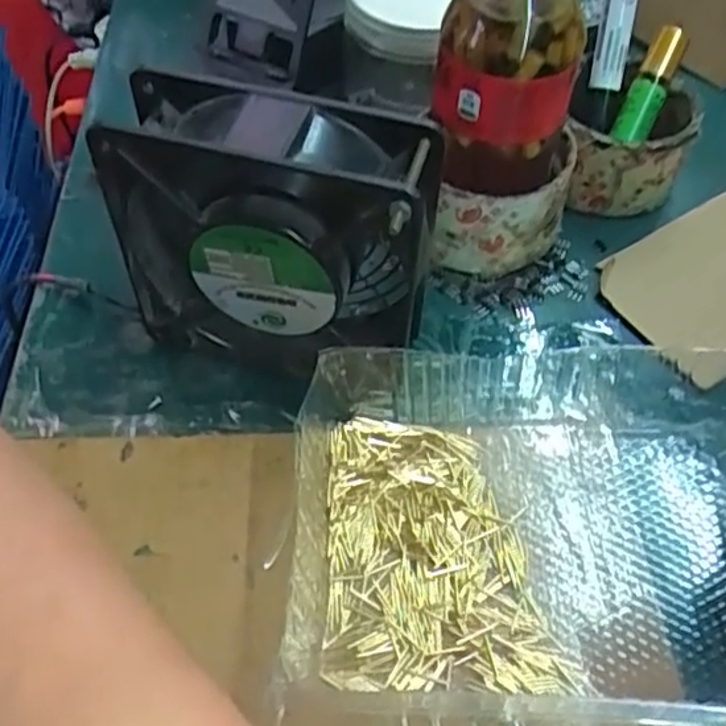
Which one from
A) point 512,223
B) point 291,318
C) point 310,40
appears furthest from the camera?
point 310,40

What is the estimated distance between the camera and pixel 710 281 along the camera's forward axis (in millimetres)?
377

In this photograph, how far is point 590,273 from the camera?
38.0cm

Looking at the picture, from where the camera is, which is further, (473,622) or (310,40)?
(310,40)

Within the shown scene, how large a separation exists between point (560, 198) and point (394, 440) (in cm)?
14.1

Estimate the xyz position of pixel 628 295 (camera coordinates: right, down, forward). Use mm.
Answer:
(131, -33, 372)

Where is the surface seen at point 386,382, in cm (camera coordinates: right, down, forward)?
(1.0, 0.8, 32.7)

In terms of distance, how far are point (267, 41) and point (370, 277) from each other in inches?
7.27

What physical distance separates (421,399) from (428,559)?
0.07 metres

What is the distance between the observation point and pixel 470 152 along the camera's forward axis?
1.122 feet

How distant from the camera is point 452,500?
0.30 metres

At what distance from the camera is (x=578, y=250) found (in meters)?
0.39

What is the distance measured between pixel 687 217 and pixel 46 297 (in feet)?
1.08

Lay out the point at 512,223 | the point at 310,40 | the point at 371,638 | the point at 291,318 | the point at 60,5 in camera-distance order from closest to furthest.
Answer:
1. the point at 371,638
2. the point at 291,318
3. the point at 512,223
4. the point at 310,40
5. the point at 60,5

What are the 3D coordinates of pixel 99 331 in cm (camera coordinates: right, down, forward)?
(-12.1, -1.4, 34.9)

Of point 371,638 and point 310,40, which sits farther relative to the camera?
point 310,40

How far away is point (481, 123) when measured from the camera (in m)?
0.33

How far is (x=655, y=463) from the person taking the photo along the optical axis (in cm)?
30.7

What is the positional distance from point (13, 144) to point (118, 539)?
541 millimetres

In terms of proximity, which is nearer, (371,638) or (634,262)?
(371,638)

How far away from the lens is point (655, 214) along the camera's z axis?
16.04 inches

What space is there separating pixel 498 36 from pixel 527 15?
1.7 centimetres

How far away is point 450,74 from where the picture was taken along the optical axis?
12.62 inches
